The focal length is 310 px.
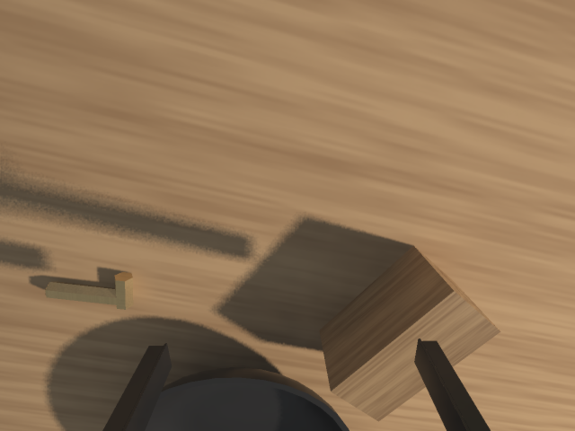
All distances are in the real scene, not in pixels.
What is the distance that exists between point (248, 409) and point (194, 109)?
0.155 m

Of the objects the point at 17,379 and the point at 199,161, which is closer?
the point at 199,161

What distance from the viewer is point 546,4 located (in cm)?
10.8

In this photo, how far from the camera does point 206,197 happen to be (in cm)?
12.9

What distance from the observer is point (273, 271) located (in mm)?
143

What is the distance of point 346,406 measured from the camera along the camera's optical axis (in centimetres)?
17.8

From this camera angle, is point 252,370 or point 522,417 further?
point 522,417

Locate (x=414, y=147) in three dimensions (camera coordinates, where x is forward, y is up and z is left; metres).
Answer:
(0.125, 0.027, -0.050)

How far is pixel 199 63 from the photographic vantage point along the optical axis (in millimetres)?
111

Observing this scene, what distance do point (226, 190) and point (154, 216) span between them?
1.30 inches

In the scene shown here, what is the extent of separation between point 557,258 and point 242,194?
0.487 feet

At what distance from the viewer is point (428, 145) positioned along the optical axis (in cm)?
12.4

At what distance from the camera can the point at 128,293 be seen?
5.44 inches

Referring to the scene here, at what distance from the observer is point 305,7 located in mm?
106

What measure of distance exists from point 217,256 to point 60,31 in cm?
9.8

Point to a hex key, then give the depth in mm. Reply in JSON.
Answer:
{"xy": [95, 292], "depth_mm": 138}

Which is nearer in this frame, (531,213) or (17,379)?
(531,213)

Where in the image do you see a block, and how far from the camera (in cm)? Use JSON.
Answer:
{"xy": [392, 331], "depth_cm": 12.0}

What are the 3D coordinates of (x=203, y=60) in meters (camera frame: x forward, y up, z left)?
(0.110, 0.054, 0.030)
